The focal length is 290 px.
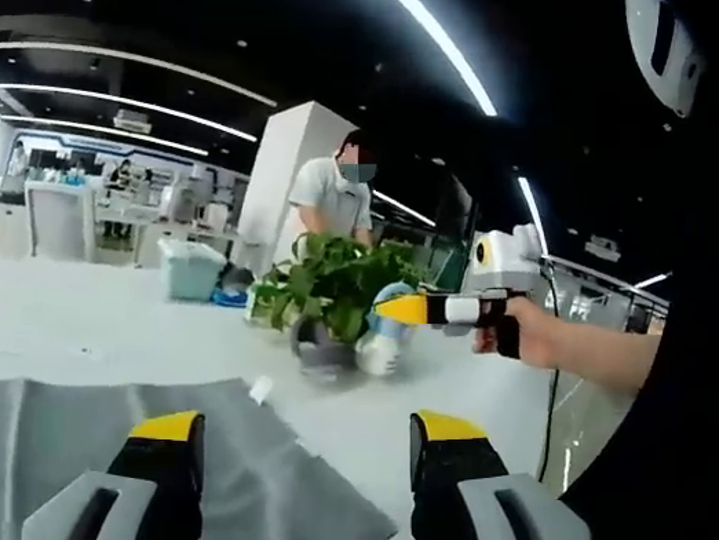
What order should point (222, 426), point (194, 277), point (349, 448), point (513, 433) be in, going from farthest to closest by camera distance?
point (194, 277) → point (513, 433) → point (349, 448) → point (222, 426)

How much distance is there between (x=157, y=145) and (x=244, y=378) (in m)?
6.287

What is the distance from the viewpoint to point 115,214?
199.6 centimetres

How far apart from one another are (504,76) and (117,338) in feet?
9.494

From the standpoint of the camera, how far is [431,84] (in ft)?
8.001

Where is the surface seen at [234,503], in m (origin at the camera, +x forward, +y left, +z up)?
(0.195, 0.111, -0.226)

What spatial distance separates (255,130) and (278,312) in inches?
188.03

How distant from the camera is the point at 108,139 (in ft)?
12.254

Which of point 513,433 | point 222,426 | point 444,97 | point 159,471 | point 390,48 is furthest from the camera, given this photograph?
point 444,97

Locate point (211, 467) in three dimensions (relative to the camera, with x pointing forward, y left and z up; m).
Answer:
(0.228, 0.150, -0.211)

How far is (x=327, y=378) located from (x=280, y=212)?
2.867 m

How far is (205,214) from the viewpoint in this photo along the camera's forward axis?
3112 millimetres

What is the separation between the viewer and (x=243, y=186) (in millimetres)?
5751

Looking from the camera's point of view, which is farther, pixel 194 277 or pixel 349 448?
pixel 194 277

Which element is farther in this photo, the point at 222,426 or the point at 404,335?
the point at 404,335

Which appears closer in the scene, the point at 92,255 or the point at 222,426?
the point at 222,426

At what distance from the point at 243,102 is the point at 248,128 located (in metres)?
0.912

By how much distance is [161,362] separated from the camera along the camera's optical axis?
1.241 ft

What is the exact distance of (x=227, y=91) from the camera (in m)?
3.164

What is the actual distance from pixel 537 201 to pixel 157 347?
200.07 inches

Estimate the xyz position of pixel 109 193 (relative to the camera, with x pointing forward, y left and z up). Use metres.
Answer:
(2.286, 2.736, 0.916)

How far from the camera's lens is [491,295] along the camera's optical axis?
0.270 m

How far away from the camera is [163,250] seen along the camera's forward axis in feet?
2.213
